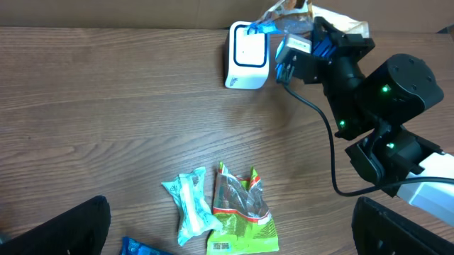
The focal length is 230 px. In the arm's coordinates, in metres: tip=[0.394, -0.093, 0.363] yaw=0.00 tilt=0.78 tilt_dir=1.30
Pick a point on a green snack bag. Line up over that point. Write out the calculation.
Green snack bag: at (246, 236)
Going straight down, the gripper lands at: (178, 199)
Offset right in the image ~ 0.130 m
Offset up in the image ~ -0.065 m
Image right, in the arm's axes = (cos(yaw), sin(yaw)) = (cos(0.00), sin(0.00)) = (1.000, 0.000)
Image up, in the arm's axes = (-sin(yaw), cos(yaw)) = (0.000, 1.000)
Move = offset right * image right + offset up * image up = 0.130 * (1.000, 0.000) + (-0.065) * (0.000, 1.000) = (0.130, -0.065) m
New position = tip + move = (0.394, -0.093) + (0.130, -0.065) = (0.524, -0.158) m
Length of the move = sqrt(0.130**2 + (-0.065)**2) = 0.145 m
Lined up before the move (within 0.02 m)? 0.145 >= 0.02, so no
